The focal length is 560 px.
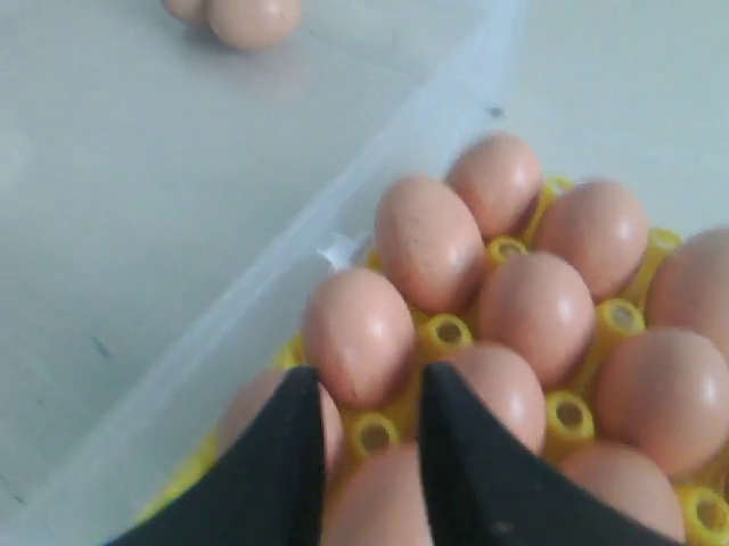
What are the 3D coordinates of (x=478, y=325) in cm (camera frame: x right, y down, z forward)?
(4.3, 2.8, 21.0)

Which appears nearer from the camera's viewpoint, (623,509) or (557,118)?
(623,509)

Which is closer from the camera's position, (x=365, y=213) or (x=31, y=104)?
(x=365, y=213)

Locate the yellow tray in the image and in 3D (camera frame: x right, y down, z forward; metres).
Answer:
[443, 333], at (0.031, 0.031, 0.212)

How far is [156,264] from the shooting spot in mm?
282

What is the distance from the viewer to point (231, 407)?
0.587 ft

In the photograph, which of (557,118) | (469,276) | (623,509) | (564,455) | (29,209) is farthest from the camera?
(557,118)

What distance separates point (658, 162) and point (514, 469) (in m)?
0.30

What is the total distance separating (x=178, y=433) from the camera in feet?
0.76

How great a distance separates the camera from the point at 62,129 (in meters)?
0.34

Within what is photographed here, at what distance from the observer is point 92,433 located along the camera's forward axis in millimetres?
231

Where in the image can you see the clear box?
[375,192]

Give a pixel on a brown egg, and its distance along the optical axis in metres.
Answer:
[382, 501], 0.154 metres

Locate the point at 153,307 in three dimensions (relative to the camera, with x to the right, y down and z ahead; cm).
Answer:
(-10.0, 2.7, 26.8)

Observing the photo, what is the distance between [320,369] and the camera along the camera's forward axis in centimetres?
19.2

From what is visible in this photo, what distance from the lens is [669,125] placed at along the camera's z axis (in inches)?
13.57

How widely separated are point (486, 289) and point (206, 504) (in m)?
0.15

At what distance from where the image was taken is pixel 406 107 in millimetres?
352

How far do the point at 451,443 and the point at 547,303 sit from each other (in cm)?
11.5

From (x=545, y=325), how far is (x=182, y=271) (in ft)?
0.58
